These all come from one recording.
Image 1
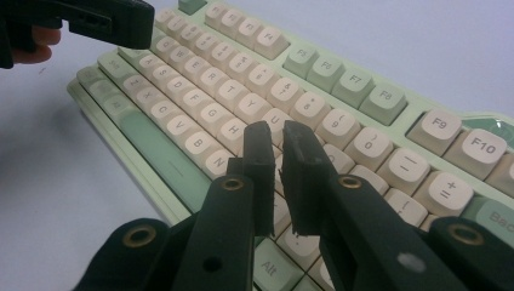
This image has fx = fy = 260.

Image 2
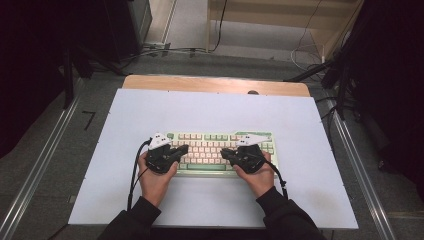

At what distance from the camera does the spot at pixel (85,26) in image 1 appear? Looks like 0.134 m.
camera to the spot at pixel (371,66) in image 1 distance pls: The depth is 0.203 m.
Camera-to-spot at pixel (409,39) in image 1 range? About 0.212 m.
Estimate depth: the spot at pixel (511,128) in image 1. Roughly 0.126 m from the viewpoint.
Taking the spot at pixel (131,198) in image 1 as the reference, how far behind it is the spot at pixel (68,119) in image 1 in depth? 0.044 m behind.
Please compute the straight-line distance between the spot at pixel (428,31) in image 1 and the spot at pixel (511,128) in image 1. I'd say 0.125 m.
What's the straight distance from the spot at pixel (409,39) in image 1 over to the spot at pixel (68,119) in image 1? ~0.284 m
